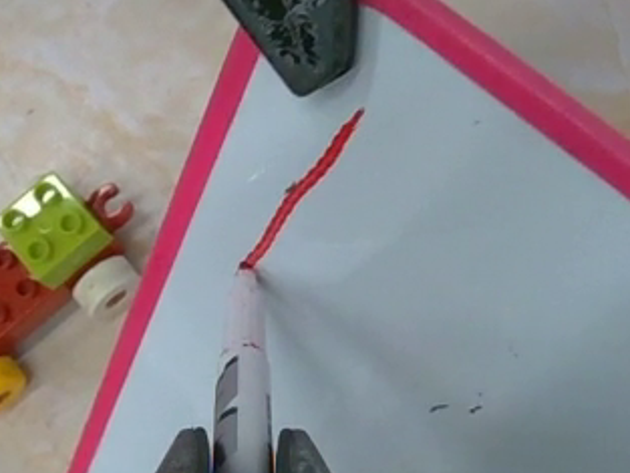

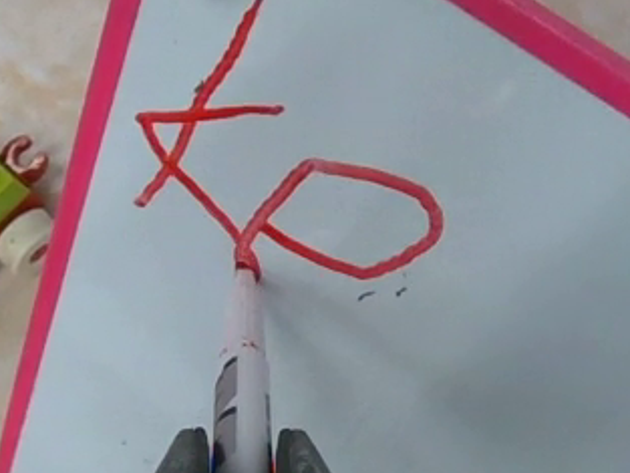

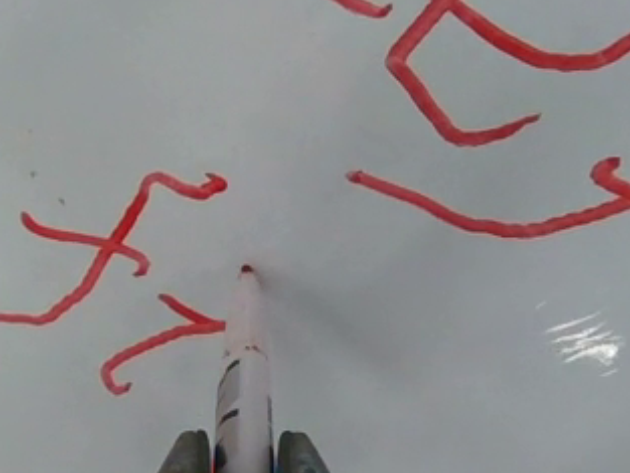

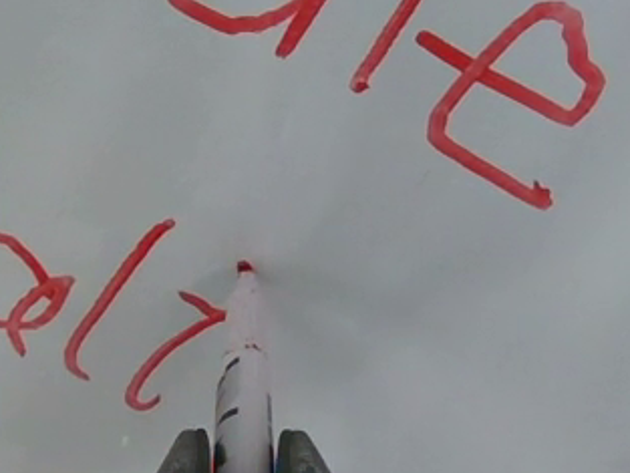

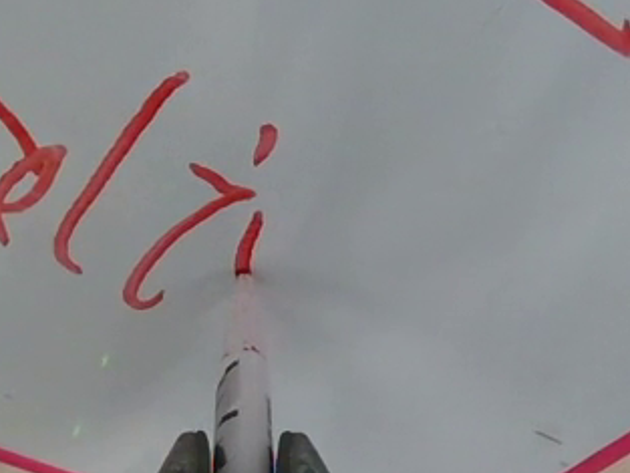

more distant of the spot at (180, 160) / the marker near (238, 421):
The spot at (180, 160).
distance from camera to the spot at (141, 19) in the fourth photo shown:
153 millimetres.
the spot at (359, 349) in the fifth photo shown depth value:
197 millimetres.
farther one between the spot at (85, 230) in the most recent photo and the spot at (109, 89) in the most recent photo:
The spot at (85, 230) in the most recent photo.
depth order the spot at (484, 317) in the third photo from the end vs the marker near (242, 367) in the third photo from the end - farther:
The spot at (484, 317) in the third photo from the end.
